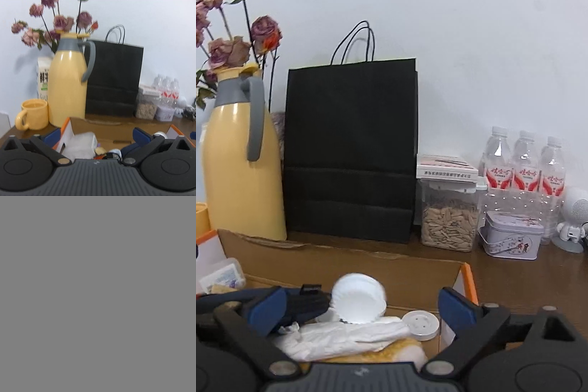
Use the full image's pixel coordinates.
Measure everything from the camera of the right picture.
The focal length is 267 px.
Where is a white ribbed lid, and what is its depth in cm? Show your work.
Location: (358, 301)
Edge pixels: (331, 298), (386, 298)
Size in pixels = 386 − 331 = 55 px
Actual size ≈ 3.1 cm
Depth = focal length × actual size ÷ size in pixels = 267 × 3.1 ÷ 55 = 15.0 cm
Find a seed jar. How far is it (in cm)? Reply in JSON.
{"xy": [448, 219], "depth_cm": 43.3}
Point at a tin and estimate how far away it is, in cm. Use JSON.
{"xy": [512, 234], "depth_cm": 40.5}
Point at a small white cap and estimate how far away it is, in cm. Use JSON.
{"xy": [420, 323], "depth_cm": 26.2}
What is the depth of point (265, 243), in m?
0.318
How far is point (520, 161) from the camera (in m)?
0.452
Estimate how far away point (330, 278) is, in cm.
31.0
